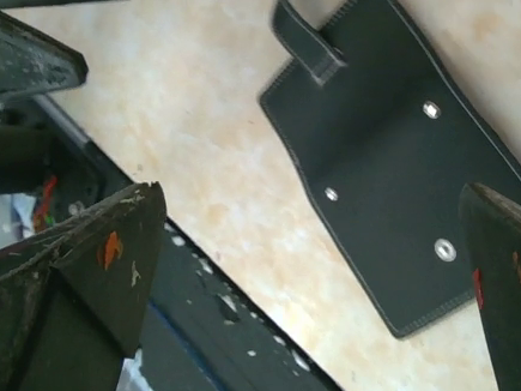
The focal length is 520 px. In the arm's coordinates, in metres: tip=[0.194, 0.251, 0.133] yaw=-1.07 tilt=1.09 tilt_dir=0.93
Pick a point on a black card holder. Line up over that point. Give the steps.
Black card holder: pixel (389, 140)
Where the gripper would land: (466, 180)
Error right in the image ≈ -0.035 m
Error up in the image ≈ 0.018 m
Image right, in the arm's axes = (cos(yaw), sin(yaw)) = (cos(-1.07), sin(-1.07)) = (0.480, -0.877)
Image up, in the arm's axes = (-sin(yaw), cos(yaw)) = (0.877, 0.480)
Move = error right * image right + error up * image up = -0.035 * (0.480, -0.877) + 0.018 * (0.877, 0.480) = (-0.001, 0.039) m
Target = tip + move = (0.194, 0.251) + (-0.001, 0.039) = (0.193, 0.290) m
Distance to move = sqrt((-0.001)^2 + 0.039^2) = 0.039 m
Lined up to begin with (within 0.02 m)? 0.039 >= 0.02, so no
